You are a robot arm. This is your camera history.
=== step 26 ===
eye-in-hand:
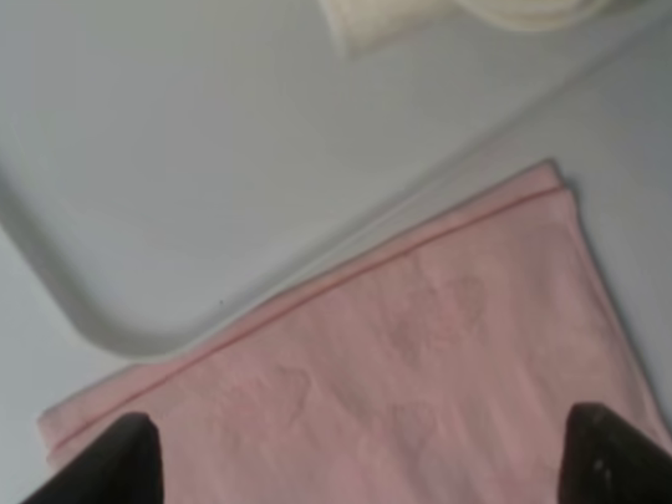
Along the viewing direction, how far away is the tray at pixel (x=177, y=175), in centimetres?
30.2
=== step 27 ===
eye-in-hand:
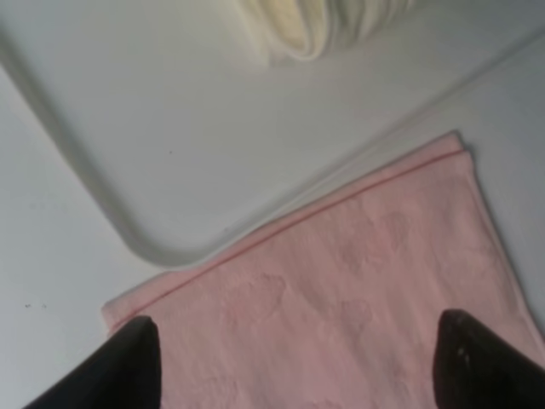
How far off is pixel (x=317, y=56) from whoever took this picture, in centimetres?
31.0
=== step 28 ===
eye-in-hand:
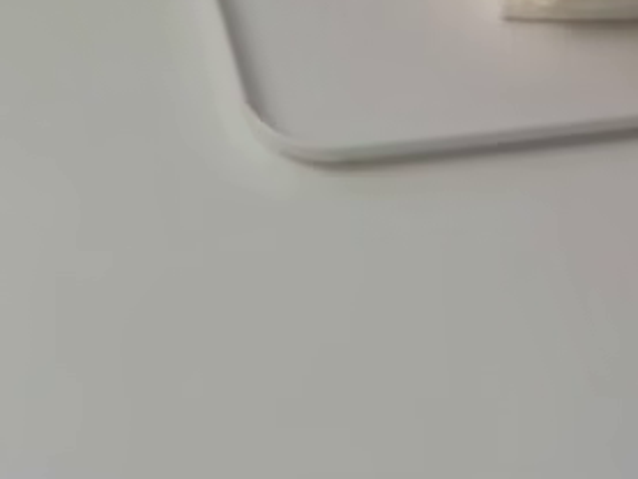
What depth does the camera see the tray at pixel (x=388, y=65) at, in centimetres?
60.0
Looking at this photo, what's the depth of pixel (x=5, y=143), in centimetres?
54.6
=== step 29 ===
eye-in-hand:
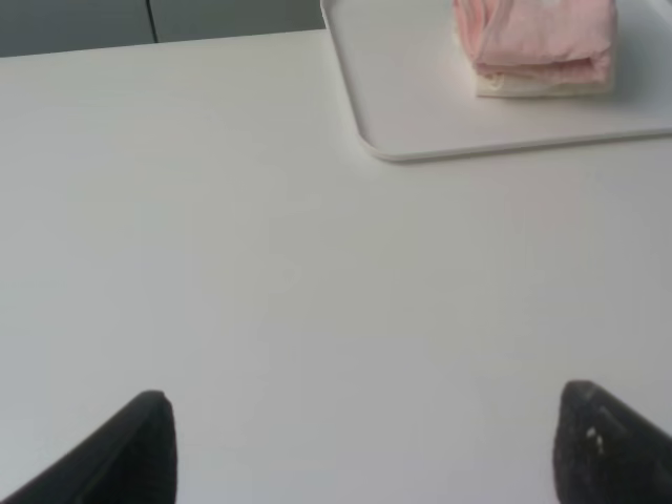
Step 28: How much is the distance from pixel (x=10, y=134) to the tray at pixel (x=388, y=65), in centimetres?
16.1
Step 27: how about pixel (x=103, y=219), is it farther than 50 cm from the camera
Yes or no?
no
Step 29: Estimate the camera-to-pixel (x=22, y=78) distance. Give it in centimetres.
58.6
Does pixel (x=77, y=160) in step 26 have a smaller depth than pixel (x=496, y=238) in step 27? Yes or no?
yes
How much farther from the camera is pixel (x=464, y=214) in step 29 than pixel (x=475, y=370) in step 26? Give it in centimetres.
18.3
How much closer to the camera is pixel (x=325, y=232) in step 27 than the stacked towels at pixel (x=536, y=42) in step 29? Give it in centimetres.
23.6
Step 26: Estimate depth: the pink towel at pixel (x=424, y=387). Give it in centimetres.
32.5
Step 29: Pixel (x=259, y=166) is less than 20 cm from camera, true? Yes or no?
no
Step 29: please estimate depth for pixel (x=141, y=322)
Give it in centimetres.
43.8
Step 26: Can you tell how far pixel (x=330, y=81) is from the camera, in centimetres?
31.3
